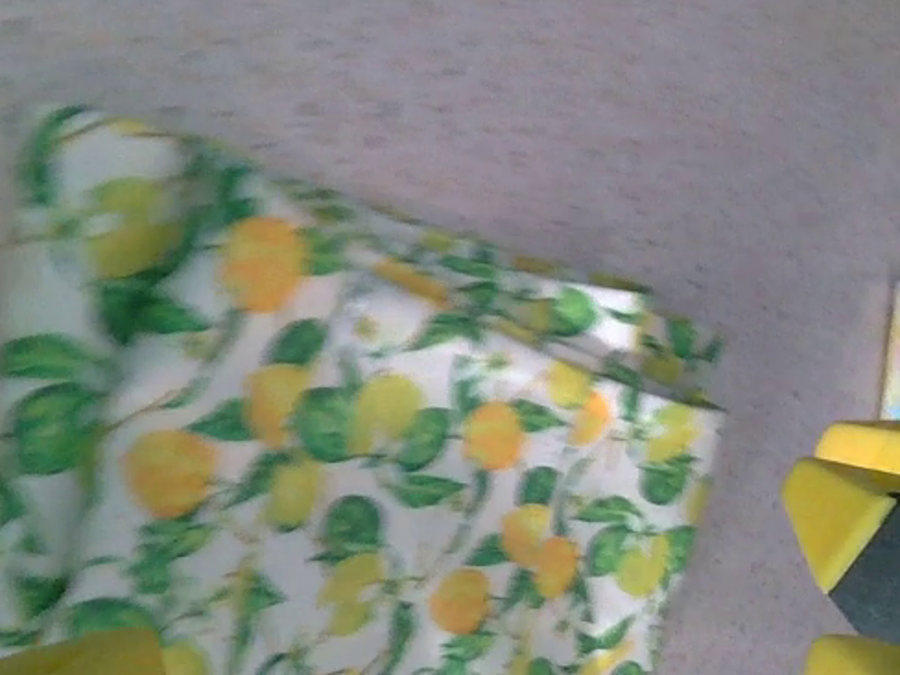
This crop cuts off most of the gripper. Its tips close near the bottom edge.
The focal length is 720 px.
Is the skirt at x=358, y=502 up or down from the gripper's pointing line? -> Go down.
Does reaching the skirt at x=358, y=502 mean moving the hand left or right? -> For the skirt at x=358, y=502, it's left.
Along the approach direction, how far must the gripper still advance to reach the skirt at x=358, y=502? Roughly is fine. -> It's 10 cm.
